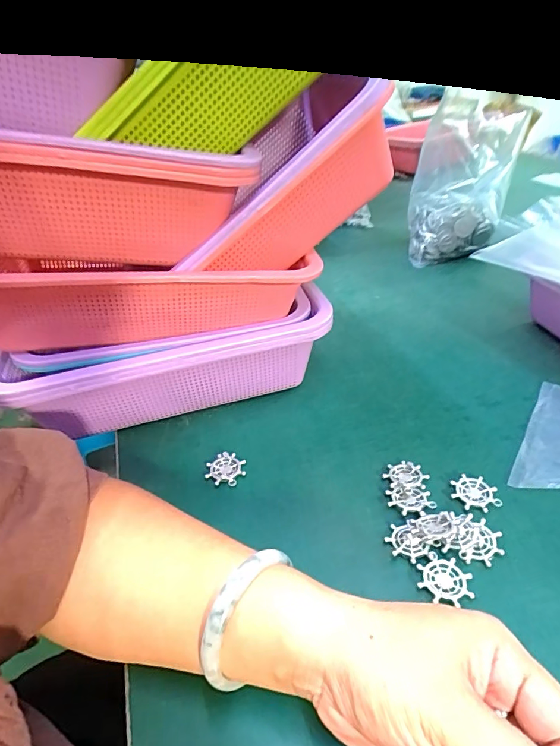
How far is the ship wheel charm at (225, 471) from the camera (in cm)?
35.1
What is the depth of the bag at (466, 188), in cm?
74.1
